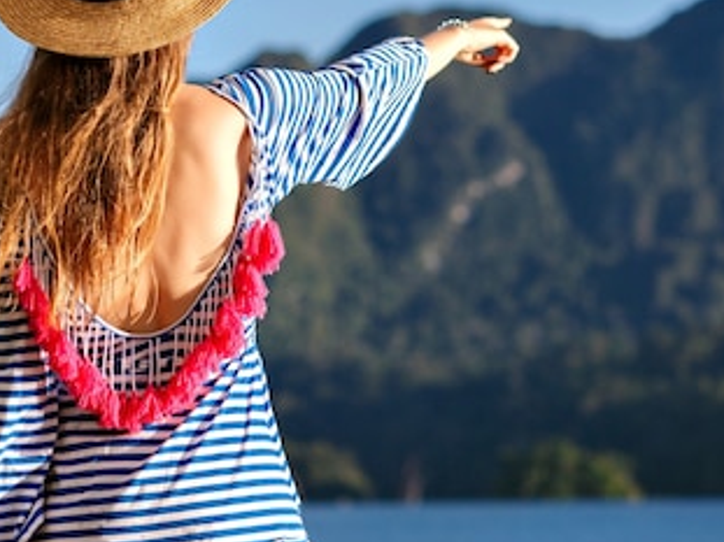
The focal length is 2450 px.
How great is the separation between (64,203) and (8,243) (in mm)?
66

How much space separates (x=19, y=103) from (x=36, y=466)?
0.36 m

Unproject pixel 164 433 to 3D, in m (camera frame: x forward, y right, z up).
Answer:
(2.33, -0.19, -0.15)

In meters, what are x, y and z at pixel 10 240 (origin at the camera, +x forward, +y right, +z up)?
(2.35, -0.34, 0.03)

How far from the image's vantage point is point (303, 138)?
2.45 m

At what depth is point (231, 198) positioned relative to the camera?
7.83 feet

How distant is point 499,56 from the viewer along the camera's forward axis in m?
2.64

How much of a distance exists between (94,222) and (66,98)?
129 millimetres

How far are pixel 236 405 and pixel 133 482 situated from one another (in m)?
0.12

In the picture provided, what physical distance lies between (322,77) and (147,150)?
238mm

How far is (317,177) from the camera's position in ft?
8.36

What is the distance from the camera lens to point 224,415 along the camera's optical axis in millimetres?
2345

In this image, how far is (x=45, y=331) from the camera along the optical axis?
2355 mm

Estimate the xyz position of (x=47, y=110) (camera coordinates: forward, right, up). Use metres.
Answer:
(2.38, -0.31, 0.16)

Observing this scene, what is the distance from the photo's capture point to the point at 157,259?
2.38 meters

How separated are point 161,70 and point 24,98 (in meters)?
0.15

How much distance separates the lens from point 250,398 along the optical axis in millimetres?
2374

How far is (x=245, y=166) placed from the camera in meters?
2.39
